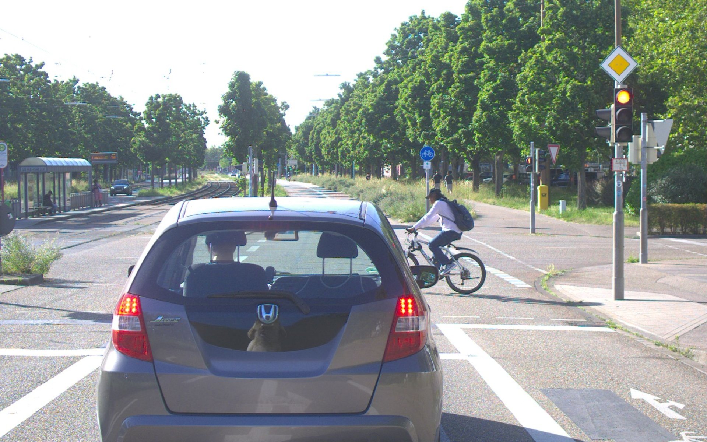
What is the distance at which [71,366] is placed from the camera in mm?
11315

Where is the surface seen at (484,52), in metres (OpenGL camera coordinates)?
(8.17, 9.94, -77.13)

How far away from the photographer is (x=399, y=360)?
589 cm

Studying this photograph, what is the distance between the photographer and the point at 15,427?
27.6 ft

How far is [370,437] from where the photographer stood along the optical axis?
568 cm

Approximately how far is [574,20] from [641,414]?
1826 inches

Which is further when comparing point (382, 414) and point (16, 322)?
point (16, 322)

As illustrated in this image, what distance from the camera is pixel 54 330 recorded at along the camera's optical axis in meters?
14.5

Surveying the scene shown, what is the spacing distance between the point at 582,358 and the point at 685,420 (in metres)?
3.49

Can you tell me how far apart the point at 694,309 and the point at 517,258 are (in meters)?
13.1

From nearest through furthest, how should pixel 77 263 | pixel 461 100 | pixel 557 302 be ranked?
pixel 557 302
pixel 77 263
pixel 461 100

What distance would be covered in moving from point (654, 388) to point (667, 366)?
136 cm

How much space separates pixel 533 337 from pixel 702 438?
5.99 m

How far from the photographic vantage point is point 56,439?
798cm

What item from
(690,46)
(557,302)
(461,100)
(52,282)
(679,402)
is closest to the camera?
(679,402)

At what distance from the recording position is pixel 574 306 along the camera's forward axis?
1868cm

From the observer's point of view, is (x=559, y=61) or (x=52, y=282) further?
(x=559, y=61)

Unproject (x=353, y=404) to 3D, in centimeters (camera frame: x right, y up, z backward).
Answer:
(1, -85, -569)

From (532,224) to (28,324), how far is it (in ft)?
119

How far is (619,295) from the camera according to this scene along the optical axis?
20.1 meters

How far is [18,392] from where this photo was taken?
9.88 meters

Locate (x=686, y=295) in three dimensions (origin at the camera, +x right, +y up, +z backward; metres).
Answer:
(5.19, -1.21, -19.51)

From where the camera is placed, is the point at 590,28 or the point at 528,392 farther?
the point at 590,28
